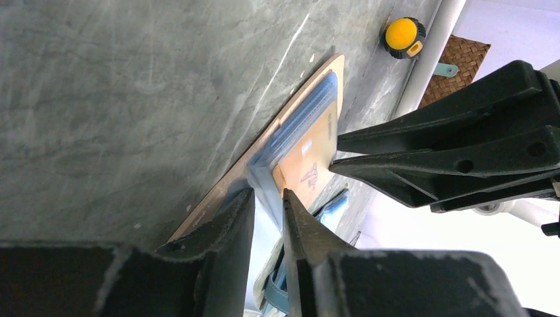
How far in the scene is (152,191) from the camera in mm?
97

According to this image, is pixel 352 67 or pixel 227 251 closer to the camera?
pixel 227 251

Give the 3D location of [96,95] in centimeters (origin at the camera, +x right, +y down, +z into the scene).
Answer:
(-4.4, -1.6, 6.8)

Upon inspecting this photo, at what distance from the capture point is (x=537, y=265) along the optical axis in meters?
0.685

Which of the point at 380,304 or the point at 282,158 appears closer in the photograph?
the point at 380,304

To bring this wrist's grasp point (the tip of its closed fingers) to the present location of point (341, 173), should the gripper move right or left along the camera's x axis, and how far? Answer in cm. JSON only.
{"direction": "right", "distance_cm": 5.1}

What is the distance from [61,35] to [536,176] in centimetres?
21.0

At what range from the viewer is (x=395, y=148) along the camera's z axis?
0.206m

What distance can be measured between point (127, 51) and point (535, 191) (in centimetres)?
21.7

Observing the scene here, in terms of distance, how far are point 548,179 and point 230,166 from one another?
0.178 meters

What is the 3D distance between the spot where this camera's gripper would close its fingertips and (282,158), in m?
0.020

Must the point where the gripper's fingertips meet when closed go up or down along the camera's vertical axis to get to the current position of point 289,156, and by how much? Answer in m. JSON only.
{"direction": "up", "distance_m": 0.020}

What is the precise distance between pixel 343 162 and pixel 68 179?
16.1cm

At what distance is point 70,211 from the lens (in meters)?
0.075

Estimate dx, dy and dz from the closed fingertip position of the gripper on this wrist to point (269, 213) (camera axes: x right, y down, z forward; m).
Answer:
(0.000, 0.016, 0.027)

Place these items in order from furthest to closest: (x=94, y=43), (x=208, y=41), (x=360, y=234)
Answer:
(x=360, y=234) → (x=208, y=41) → (x=94, y=43)

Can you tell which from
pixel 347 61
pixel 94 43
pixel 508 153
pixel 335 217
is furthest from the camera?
pixel 335 217

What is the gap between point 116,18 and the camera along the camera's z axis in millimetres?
64

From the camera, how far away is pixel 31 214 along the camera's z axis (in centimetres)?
6.8

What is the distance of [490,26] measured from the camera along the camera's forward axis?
0.718 meters

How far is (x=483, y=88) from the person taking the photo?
0.168 m

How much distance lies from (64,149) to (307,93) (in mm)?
116

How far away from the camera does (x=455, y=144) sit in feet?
0.607

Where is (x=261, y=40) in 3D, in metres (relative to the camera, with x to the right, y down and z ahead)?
(-0.007, -0.046, 0.109)

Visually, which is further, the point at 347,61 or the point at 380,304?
the point at 347,61

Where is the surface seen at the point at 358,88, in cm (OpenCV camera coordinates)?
(6.6, -5.9, 23.6)

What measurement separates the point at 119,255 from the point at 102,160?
0.053 m
